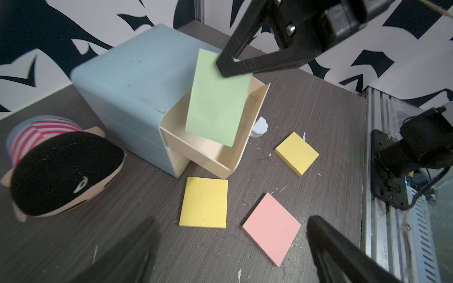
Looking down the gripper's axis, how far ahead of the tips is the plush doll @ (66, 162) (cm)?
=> 10.4 centimetres.
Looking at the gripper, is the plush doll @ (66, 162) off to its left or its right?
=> Left.
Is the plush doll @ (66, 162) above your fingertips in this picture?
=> Yes.
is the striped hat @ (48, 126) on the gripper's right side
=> No.
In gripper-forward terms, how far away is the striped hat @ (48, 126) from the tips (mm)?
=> 165 millimetres.
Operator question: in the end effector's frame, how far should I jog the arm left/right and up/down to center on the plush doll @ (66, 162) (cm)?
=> Left 20.9 centimetres, down 3.1 centimetres.
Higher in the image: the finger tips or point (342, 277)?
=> The finger tips.
